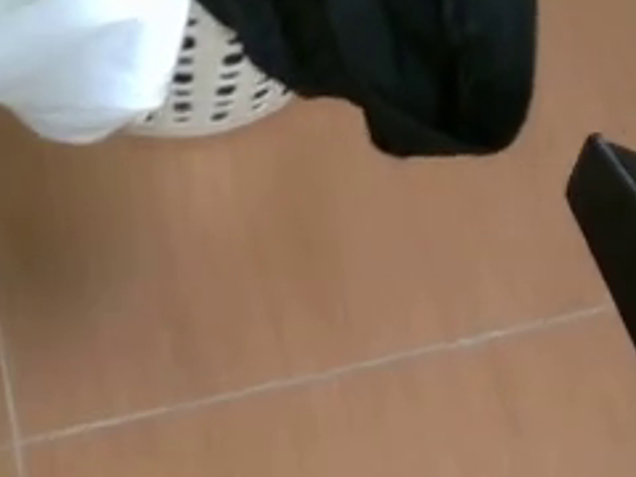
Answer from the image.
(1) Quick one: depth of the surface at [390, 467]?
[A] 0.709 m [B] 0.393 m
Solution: [A]
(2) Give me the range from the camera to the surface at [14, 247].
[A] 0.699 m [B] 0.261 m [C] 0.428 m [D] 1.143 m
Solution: [A]
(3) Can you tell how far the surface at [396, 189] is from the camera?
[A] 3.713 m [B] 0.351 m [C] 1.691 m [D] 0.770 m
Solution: [D]
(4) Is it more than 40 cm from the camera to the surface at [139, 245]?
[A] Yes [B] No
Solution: [A]
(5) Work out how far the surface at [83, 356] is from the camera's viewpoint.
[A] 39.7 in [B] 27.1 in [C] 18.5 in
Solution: [B]
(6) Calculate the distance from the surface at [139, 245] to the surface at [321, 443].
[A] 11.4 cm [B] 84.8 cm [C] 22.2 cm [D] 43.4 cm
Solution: [C]
